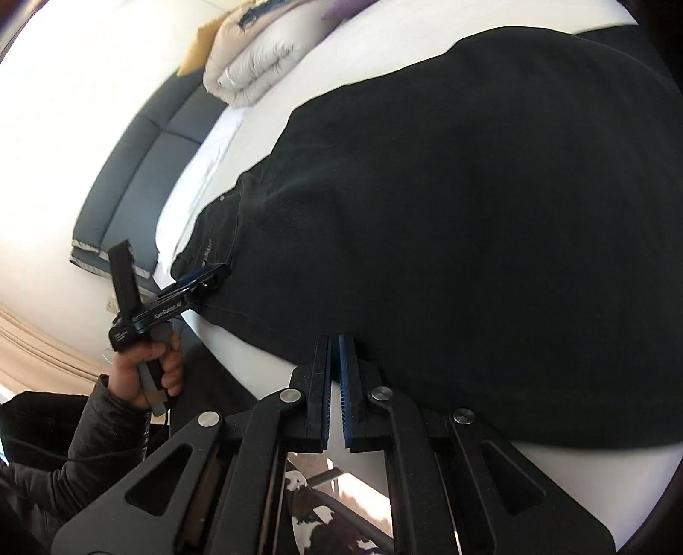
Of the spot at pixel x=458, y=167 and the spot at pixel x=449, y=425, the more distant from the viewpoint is the spot at pixel x=458, y=167.
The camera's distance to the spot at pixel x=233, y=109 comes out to 1213 mm.
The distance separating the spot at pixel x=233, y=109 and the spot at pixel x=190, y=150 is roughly 398 mm.
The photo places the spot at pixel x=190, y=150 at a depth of 1362 mm.
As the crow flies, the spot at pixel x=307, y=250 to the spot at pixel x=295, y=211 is 49 mm.
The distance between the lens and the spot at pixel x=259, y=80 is 906 mm.
